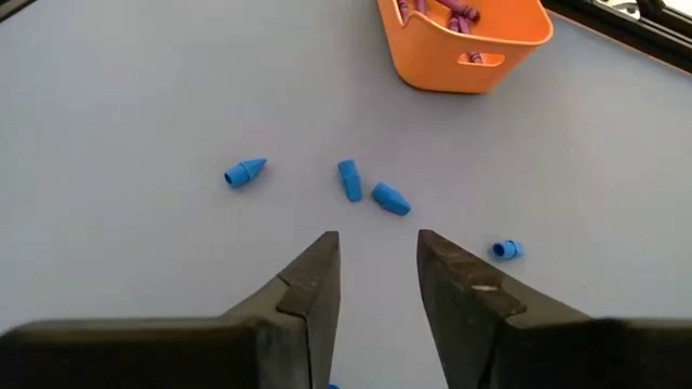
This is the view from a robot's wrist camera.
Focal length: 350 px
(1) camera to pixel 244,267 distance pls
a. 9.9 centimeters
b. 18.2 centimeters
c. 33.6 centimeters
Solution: b. 18.2 centimeters
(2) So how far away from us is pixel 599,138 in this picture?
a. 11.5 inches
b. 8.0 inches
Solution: a. 11.5 inches
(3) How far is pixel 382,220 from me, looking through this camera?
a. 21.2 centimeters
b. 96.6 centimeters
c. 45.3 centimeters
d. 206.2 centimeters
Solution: a. 21.2 centimeters
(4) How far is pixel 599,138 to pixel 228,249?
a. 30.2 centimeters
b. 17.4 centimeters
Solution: a. 30.2 centimeters
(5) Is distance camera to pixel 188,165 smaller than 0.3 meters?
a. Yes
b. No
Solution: a. Yes
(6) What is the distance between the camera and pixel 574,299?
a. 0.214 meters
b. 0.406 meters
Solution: a. 0.214 meters
